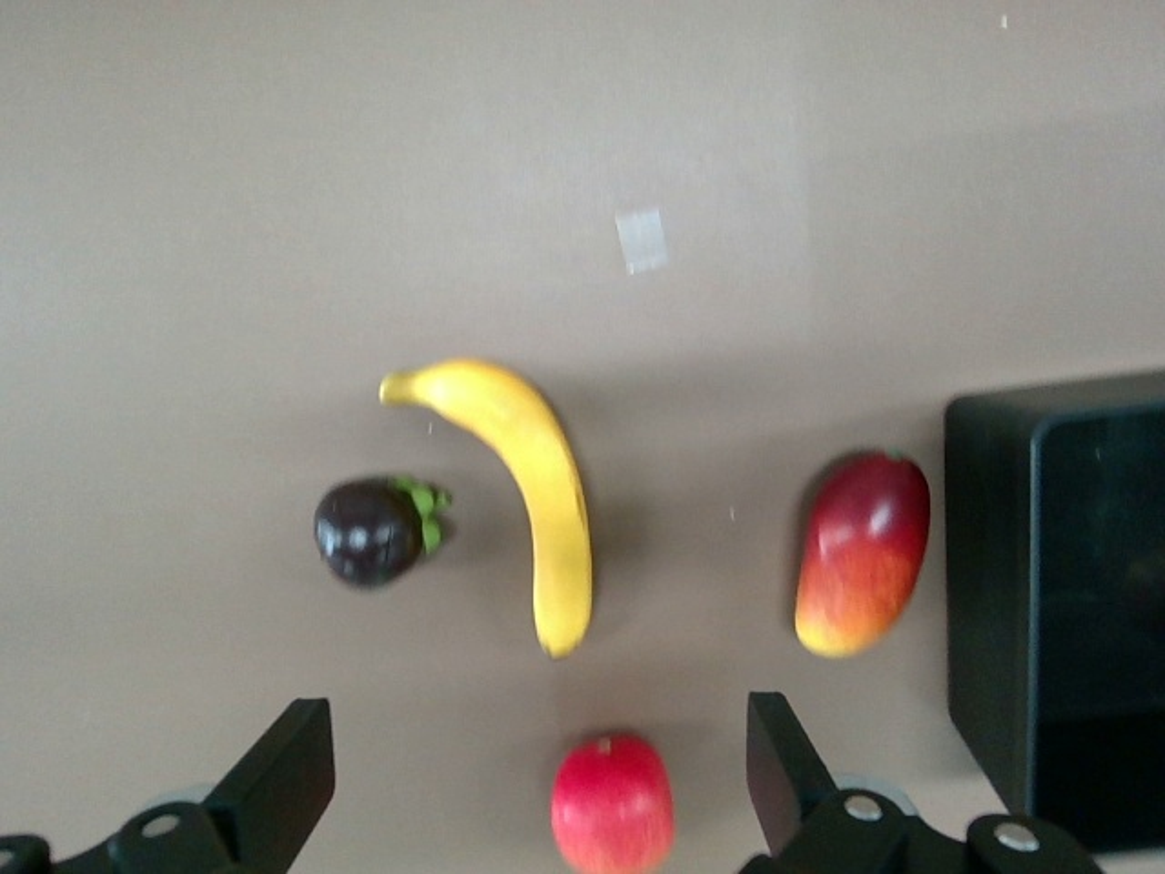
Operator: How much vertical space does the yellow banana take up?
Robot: 1.5 inches
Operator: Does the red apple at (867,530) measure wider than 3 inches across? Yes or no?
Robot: no
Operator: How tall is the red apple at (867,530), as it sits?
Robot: 2.2 inches
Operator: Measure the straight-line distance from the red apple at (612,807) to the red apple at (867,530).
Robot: 8.4 inches
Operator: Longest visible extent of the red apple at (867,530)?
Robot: 4.7 inches
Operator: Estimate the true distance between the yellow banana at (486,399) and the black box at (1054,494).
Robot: 13.4 inches
